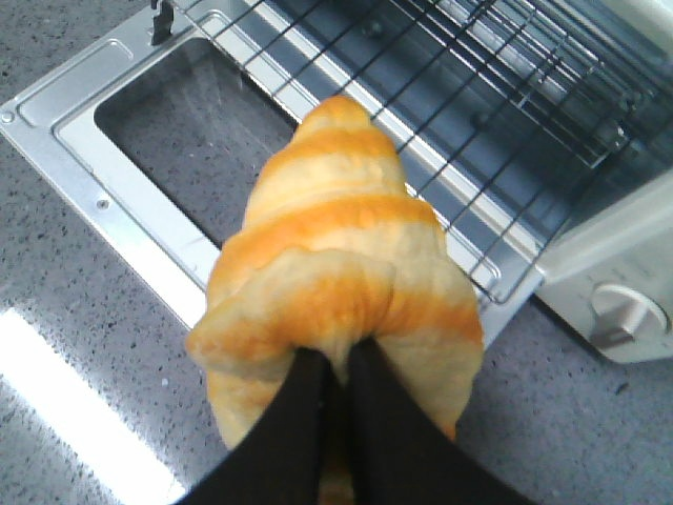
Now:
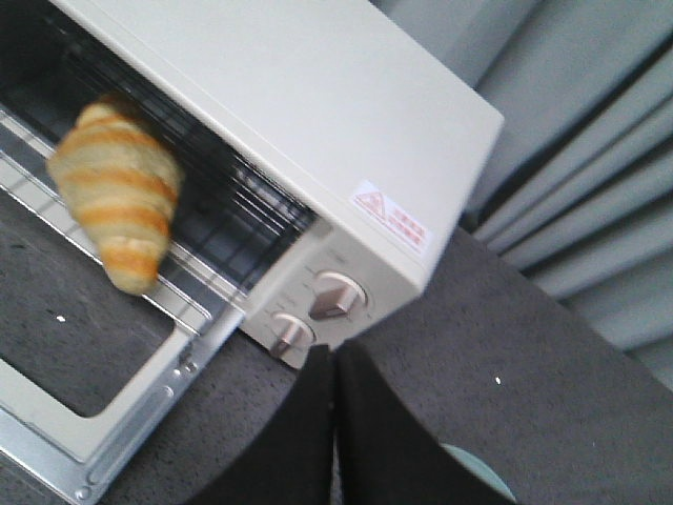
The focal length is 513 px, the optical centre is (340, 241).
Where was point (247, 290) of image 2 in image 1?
[551, 246]
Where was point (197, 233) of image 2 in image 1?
[479, 165]
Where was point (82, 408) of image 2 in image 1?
hidden
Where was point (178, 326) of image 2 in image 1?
hidden
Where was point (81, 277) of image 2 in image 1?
hidden
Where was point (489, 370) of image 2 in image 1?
out of view
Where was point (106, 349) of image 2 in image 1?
hidden
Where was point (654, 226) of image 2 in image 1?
out of view
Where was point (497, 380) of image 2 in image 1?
out of view
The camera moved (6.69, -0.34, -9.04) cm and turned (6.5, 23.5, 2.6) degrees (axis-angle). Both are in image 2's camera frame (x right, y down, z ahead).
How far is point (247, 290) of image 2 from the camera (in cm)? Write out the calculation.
Match in image 1: (551, 246)
Lens distortion: small
Without the rotation = (551, 246) rotated by (-6.5, -23.5, -2.6) degrees = (332, 298)
Parallax in x = 332 − 247 = 85 px
Pixels from centre = 332 − 340 = -8 px
Depth = (focal length × move right − pixels from centre × move ahead) / parallax = (513 × 6.69 − (-8) × (-9.04)) / 85 = (3431.97 − 72.32) / 85 = 3359.65 / 85 = 39.5 cm
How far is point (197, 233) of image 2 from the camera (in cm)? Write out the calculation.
Match in image 1: (479, 165)
Lens distortion: small
Without the rotation = (479, 165) rotated by (-6.5, -23.5, -2.6) degrees = (262, 224)
Parallax in x = 262 − 197 = 65 px
Pixels from centre = 262 − 340 = -78 px
Depth = (focal length × move right − pixels from centre × move ahead) / parallax = (513 × 6.69 − (-78) × (-9.04)) / 65 = (3431.97 − 705.12) / 65 = 2726.85 / 65 = 42.0 cm
